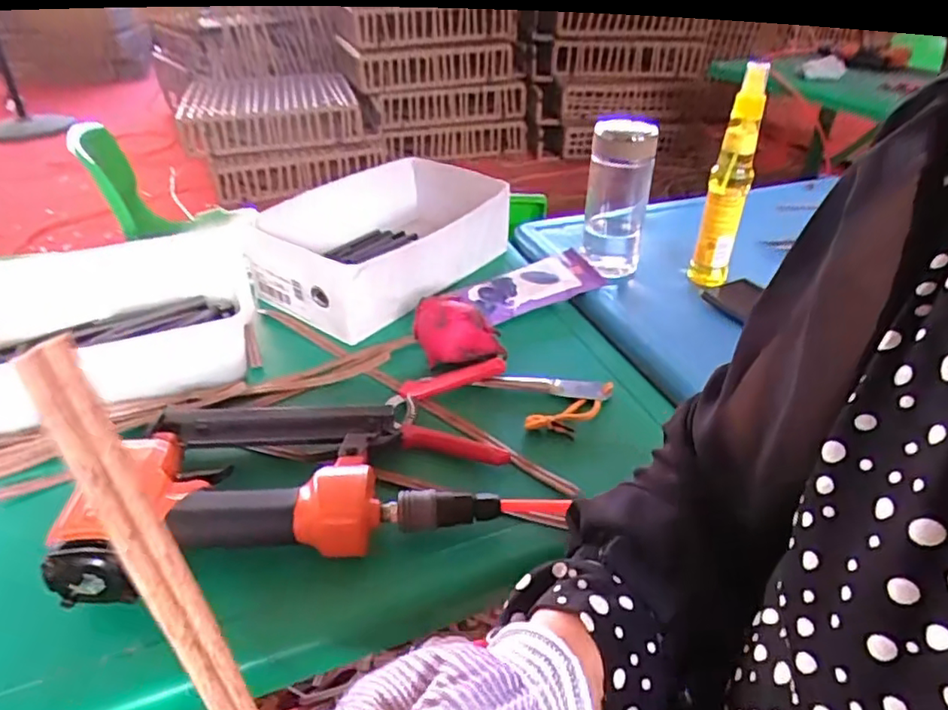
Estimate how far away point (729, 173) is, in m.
0.612
